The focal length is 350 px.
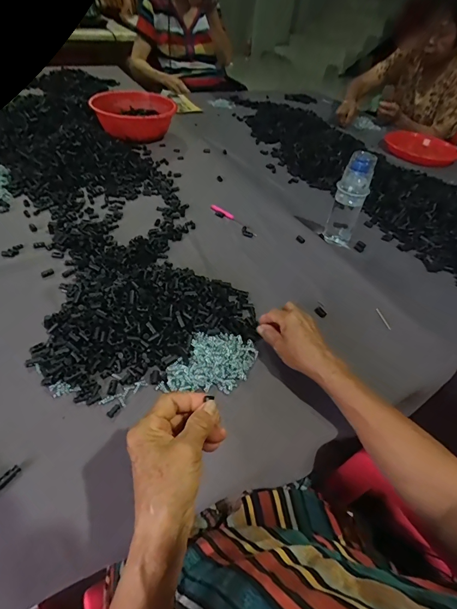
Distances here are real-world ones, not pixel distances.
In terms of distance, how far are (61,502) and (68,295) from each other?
0.289m

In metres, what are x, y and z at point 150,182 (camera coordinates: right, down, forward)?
(-0.185, -0.290, 0.842)

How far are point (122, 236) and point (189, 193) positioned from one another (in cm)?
22.4

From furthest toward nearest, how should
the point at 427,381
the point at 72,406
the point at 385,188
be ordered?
the point at 385,188
the point at 427,381
the point at 72,406

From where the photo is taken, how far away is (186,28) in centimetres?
158.7

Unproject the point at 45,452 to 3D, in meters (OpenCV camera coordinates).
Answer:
(-0.197, 0.160, 0.382)

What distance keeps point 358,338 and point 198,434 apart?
40.7 cm

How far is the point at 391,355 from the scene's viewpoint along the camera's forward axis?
1.922ft

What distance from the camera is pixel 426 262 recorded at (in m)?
0.757

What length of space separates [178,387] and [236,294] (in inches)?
7.73

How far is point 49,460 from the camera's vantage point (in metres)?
0.376

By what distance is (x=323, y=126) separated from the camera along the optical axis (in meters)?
1.156

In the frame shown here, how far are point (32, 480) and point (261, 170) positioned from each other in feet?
2.987

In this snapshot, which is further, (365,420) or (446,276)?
(446,276)

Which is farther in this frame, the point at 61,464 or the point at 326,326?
the point at 326,326

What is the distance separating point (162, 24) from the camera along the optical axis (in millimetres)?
1550

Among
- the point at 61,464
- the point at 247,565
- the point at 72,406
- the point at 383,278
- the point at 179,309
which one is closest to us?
the point at 247,565

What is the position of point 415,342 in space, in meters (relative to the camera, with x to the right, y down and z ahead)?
(0.304, 0.063, 0.576)

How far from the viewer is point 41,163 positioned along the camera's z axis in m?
0.774

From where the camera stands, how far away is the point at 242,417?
0.445 m

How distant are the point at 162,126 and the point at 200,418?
912mm

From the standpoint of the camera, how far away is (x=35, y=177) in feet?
2.484

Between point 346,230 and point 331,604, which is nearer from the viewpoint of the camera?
point 331,604
